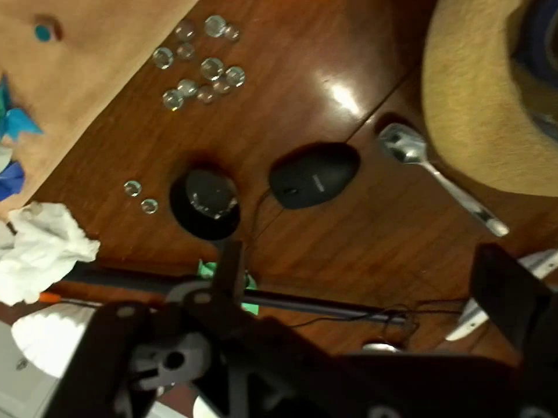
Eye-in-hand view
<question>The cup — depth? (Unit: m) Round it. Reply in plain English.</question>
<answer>It's roughly 0.52 metres from the lens.</answer>
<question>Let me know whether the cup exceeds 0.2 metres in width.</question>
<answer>No</answer>
